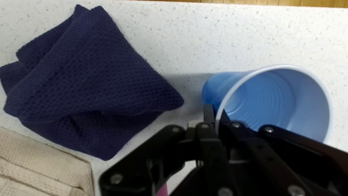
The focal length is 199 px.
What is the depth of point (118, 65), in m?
0.23
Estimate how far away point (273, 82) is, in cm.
21.0
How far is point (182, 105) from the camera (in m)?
0.30
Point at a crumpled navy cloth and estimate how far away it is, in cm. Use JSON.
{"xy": [90, 70], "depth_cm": 22.4}
